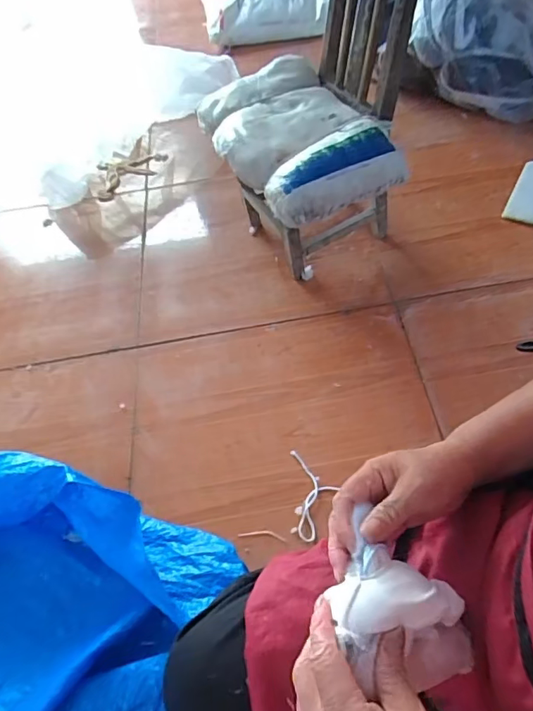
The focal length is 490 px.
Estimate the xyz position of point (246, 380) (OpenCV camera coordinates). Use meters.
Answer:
(-0.036, 0.054, 1.045)

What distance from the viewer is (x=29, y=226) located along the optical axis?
1530 mm

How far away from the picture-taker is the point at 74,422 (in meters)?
1.04

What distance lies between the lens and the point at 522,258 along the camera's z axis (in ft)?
3.64

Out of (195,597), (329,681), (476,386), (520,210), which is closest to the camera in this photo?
(329,681)

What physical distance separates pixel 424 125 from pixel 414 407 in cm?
98.5

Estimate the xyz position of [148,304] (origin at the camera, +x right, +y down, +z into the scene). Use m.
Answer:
(-0.269, -0.119, 1.204)

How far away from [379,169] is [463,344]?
395 millimetres

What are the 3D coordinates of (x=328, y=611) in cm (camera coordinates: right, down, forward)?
(4.4, 17.6, 32.9)

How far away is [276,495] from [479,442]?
54.9 centimetres

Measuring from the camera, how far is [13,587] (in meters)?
0.86

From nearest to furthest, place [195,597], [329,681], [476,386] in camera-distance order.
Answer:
[329,681] < [195,597] < [476,386]

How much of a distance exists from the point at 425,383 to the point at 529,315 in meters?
0.29

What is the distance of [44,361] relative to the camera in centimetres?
115.3

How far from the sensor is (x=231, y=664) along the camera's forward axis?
0.44 metres

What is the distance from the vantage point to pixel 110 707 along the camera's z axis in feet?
2.32

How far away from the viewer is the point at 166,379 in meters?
1.08

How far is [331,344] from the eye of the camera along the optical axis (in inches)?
41.89

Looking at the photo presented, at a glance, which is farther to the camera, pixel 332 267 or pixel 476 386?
pixel 332 267

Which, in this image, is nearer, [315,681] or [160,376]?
[315,681]

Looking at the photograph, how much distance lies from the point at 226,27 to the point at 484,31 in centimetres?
91.3

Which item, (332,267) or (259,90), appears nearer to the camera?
(259,90)

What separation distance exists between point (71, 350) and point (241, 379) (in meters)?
0.41
